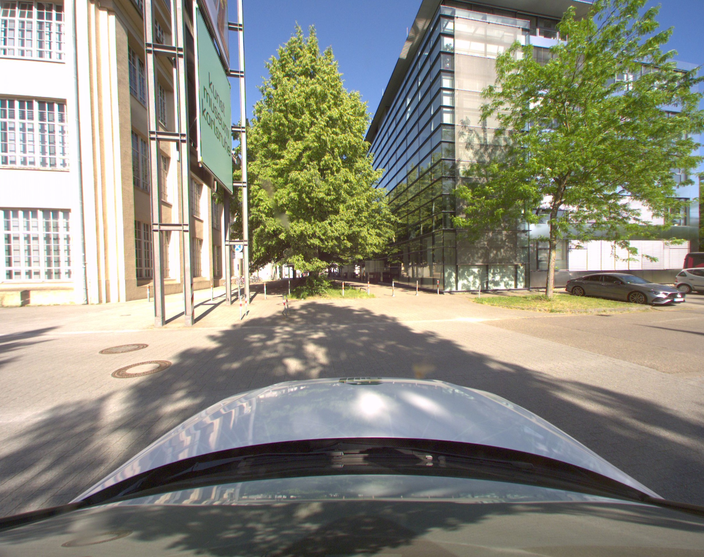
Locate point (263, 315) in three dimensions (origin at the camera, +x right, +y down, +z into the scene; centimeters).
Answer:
(-357, 145, 1009)

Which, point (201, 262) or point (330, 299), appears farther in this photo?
point (201, 262)

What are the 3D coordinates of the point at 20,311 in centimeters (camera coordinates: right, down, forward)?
(-1431, 144, 1121)

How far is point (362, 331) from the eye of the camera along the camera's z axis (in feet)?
24.8

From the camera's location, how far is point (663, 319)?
883 cm

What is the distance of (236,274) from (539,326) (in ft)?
124

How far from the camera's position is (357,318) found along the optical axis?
9.48m

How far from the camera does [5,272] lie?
12800mm

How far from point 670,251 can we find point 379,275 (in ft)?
83.3

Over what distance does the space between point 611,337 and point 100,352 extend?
11684mm

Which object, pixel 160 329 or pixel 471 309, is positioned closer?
pixel 160 329

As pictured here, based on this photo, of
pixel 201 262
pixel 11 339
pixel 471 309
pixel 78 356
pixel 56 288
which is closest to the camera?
pixel 78 356

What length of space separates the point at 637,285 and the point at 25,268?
2964cm

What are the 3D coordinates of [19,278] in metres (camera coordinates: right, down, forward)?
(-16.98, 0.06, 13.25)

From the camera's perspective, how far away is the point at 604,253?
19379 mm

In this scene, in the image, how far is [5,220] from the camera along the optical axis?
1280 cm

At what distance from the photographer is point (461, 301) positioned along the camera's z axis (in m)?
13.2

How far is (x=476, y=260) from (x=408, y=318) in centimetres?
953

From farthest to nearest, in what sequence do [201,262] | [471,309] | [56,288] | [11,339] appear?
[201,262] → [56,288] → [471,309] → [11,339]

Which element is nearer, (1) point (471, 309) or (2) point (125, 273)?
(1) point (471, 309)

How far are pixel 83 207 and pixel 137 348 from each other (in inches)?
481

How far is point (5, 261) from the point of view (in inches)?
504

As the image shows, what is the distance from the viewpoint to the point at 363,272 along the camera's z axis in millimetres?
35293
